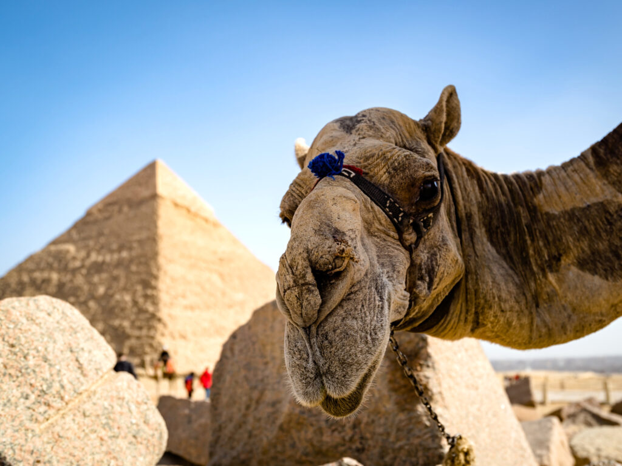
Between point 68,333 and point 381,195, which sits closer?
point 381,195

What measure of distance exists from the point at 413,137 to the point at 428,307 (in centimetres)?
98

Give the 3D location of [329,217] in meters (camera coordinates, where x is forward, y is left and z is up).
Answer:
(2.10, -0.08, 0.06)

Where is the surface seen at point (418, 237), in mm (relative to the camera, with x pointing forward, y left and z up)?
(2490, -515, -20)

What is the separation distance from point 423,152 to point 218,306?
69580 millimetres

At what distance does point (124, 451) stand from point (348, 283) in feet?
7.98

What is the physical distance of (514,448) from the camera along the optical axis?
487cm

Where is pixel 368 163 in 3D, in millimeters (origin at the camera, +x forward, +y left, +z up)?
(2549, -282, 343)

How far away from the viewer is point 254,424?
5566mm

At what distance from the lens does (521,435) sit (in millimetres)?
5211

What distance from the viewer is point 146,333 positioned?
59156 millimetres

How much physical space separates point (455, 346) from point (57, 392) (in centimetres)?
349

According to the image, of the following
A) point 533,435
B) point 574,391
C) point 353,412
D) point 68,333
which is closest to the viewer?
point 353,412

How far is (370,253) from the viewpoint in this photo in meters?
2.18

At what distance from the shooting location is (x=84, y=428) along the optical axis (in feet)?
11.2

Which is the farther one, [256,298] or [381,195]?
[256,298]

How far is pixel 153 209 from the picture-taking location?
237 ft

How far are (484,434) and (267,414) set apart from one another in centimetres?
217

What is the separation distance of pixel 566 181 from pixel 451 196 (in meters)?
0.86

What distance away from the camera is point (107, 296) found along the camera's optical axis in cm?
6662

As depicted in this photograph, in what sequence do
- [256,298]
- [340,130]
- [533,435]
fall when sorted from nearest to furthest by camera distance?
1. [340,130]
2. [533,435]
3. [256,298]

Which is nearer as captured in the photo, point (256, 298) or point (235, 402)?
point (235, 402)

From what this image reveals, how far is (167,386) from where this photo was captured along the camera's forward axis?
1741 inches
